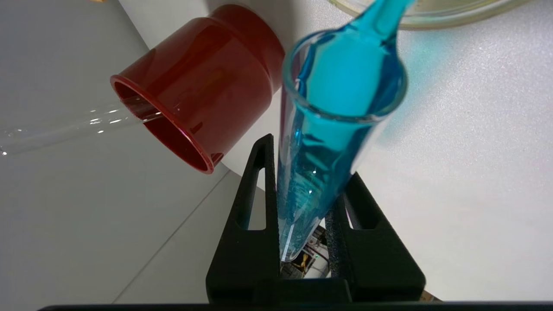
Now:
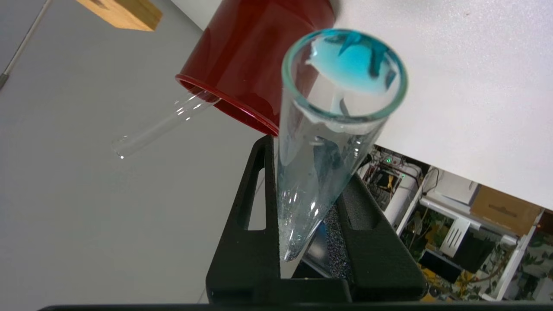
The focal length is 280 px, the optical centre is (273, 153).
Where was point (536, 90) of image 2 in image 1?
[443, 179]
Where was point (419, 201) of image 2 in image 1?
hidden
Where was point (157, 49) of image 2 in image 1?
[97, 62]
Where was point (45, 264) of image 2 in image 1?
out of view
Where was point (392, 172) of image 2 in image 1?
[308, 252]
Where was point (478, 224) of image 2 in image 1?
out of view
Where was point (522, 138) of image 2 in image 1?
[428, 224]
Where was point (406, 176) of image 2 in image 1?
[320, 257]
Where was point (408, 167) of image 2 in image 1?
[322, 248]
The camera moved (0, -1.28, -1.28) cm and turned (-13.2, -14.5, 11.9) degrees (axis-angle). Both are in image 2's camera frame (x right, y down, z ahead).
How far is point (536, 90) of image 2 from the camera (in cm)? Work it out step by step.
In image 1: (443, 179)
Lens distortion: small
Corrected for the turn = (443, 179) rotated by (13.2, 14.5, -11.9) degrees = (561, 59)
Parallax in y = 59 - 90 = -31 px
Pixels from centre = 59 - 153 = -94 px
Depth = (focal length * move down - pixels from centre * move ahead) / parallax = (280 * (-1.28) - (-94) * (-1.28)) / (-31) = (-358.4 - 120.32) / (-31) = -478.72 / (-31) = 15.4 cm
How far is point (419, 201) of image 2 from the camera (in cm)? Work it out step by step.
In image 1: hidden, so can't triangulate
Depth by eye ≈ 270.7 cm
